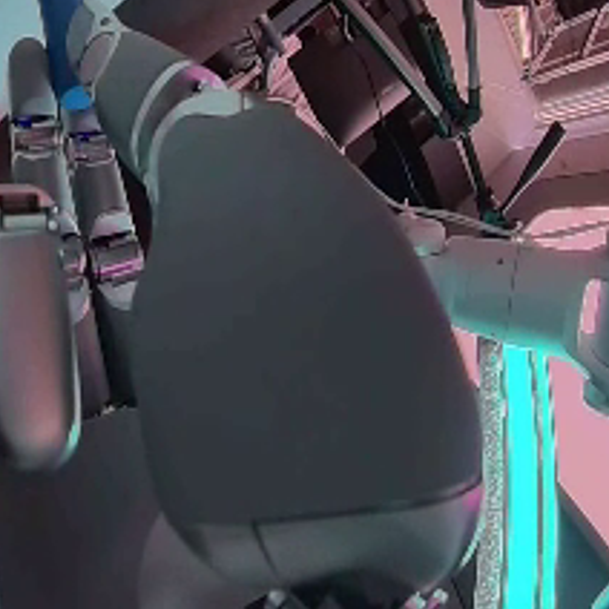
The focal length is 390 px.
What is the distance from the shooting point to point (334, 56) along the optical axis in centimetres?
130.5

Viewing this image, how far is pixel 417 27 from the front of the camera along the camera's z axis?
1.981 feet

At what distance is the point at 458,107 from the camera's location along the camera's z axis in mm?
639

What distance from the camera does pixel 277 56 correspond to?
1.16 m

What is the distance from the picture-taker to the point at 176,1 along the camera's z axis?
25.7 centimetres

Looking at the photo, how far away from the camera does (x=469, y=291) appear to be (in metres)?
0.44
